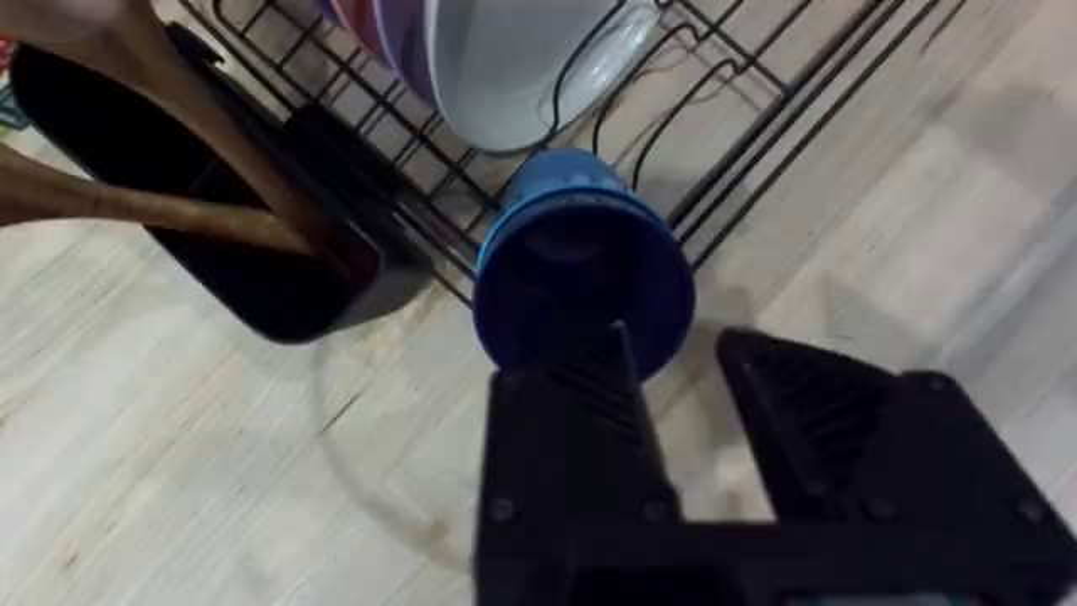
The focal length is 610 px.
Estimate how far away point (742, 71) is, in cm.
33.7
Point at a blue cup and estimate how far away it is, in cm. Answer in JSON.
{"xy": [581, 278], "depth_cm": 27.9}
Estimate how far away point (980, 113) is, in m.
0.339
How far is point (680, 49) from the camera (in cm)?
34.1
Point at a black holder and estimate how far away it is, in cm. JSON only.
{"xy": [236, 253], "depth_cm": 24.7}
